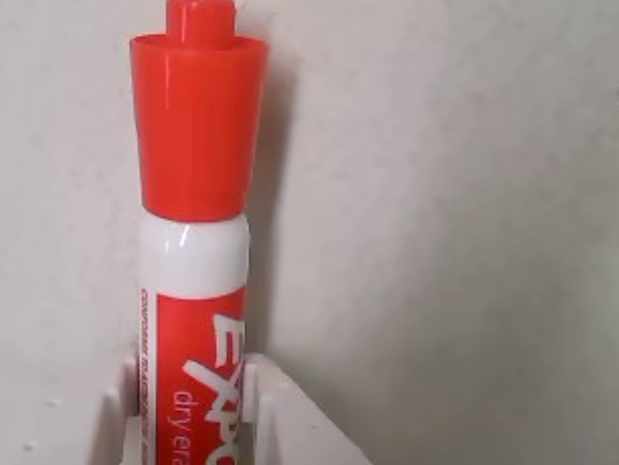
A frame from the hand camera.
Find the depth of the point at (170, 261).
Around 115 millimeters.
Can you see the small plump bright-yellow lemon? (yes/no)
no
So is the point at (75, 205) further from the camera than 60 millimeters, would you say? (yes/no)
yes
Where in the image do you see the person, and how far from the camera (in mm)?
There isn't a person in this view.
